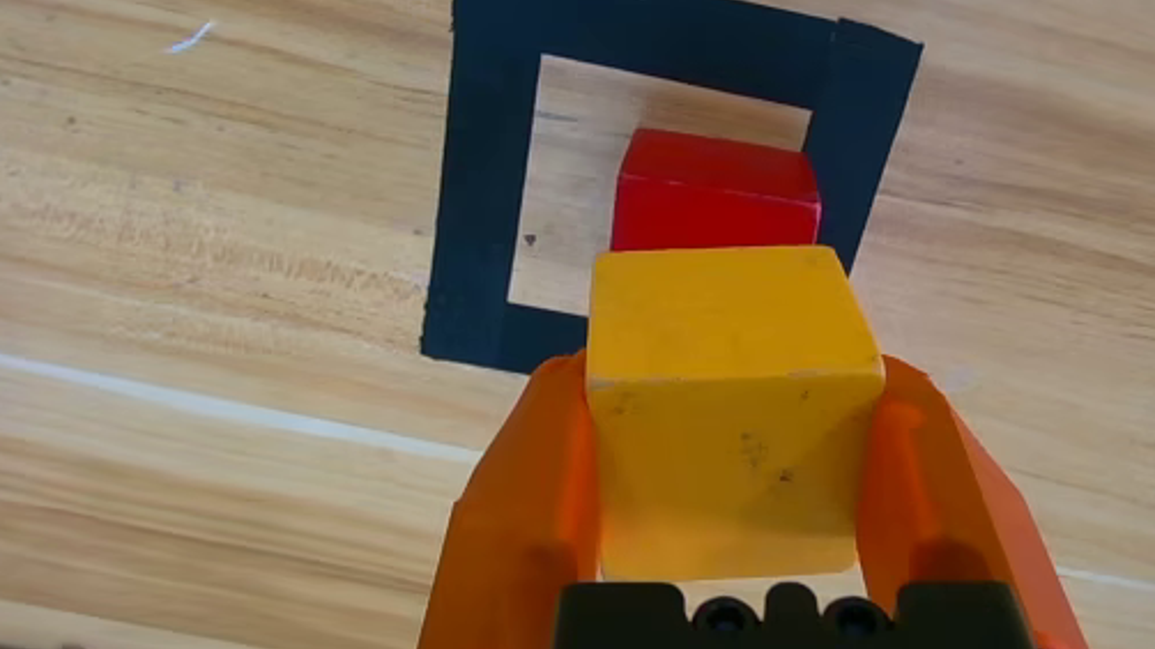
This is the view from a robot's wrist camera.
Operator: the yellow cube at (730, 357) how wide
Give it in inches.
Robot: 1.5 inches
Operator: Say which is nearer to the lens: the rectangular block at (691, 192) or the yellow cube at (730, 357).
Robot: The yellow cube
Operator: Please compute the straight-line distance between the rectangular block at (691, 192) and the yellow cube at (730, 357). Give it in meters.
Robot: 0.056 meters
